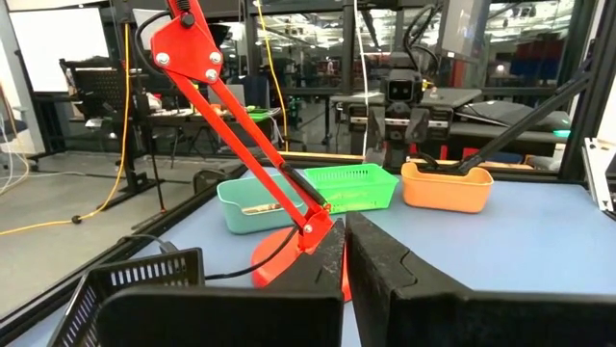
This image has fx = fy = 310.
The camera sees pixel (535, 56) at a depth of 2.907 m.
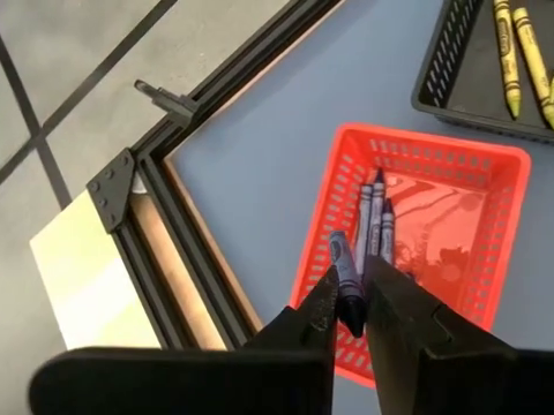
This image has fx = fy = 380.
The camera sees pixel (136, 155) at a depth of 0.359 m.
